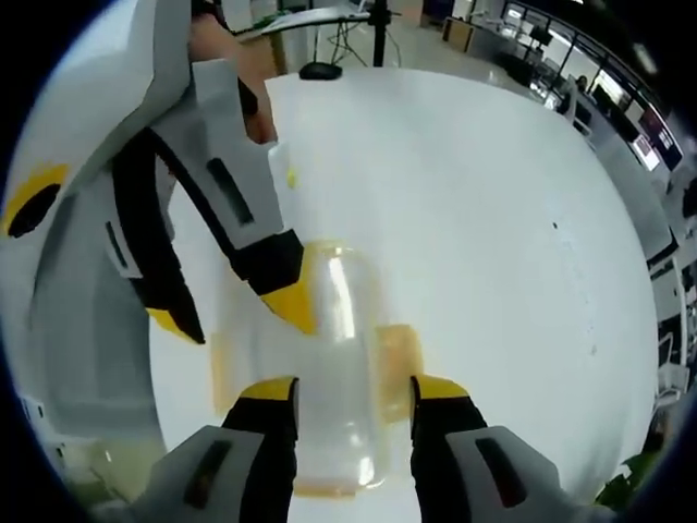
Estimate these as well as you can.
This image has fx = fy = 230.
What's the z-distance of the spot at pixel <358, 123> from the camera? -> About 31.1 centimeters.
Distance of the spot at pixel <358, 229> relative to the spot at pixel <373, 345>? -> About 12.0 centimeters.
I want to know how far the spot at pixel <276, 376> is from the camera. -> About 19.0 centimeters.
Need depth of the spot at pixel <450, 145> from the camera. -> About 29.9 centimeters.
